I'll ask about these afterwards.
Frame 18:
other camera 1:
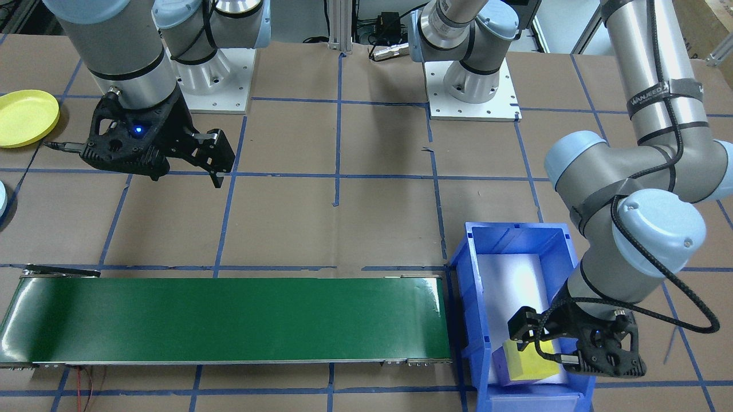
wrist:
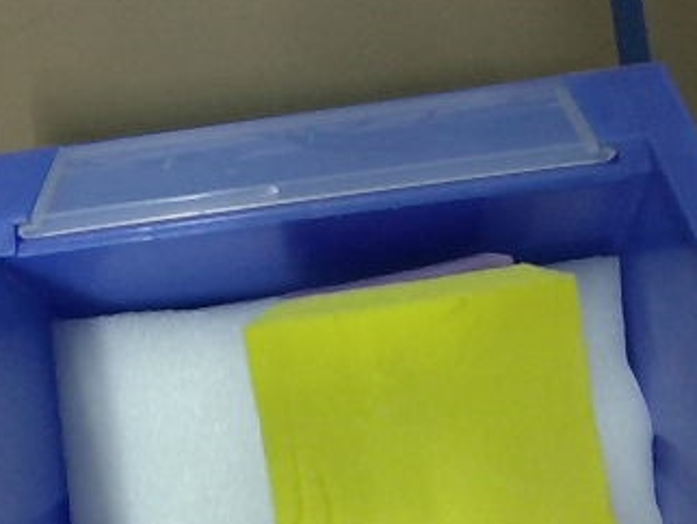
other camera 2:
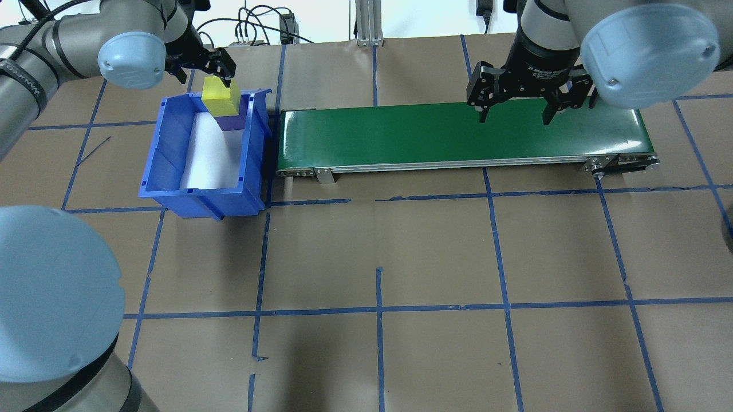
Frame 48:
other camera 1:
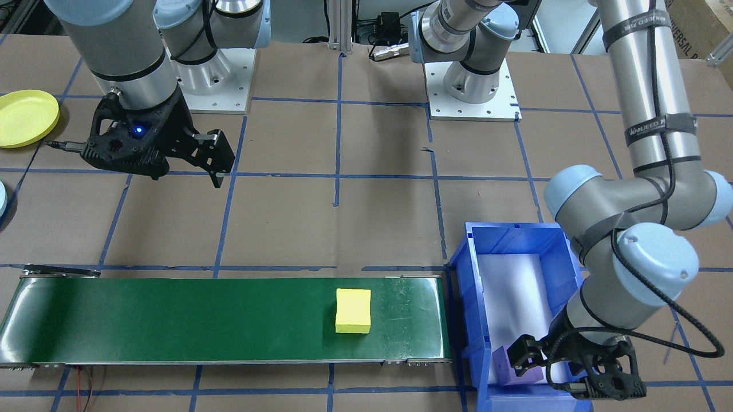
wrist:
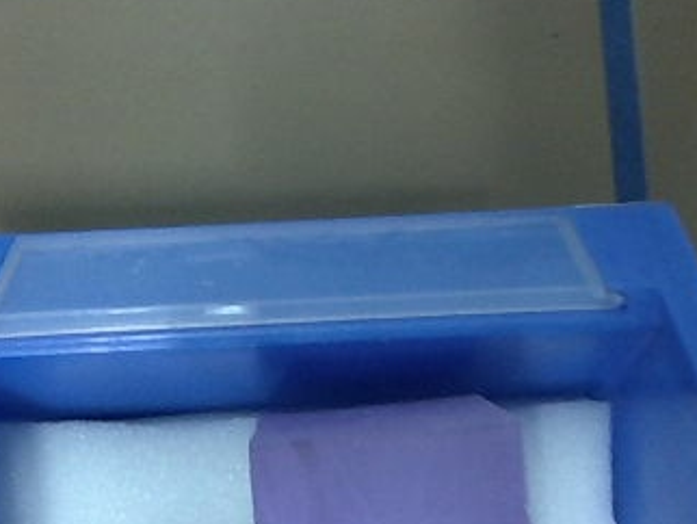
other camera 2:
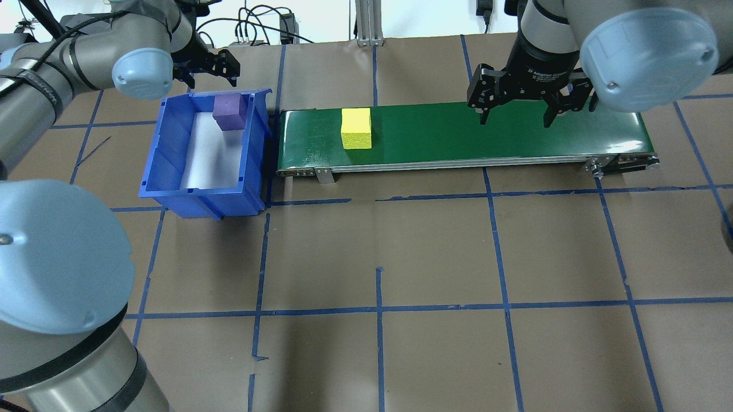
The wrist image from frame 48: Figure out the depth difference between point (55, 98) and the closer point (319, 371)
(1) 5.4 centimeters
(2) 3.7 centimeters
1
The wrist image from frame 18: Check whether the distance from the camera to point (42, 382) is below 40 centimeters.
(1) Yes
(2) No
1
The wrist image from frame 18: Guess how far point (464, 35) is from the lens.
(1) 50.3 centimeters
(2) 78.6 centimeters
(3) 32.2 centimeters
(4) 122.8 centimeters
3
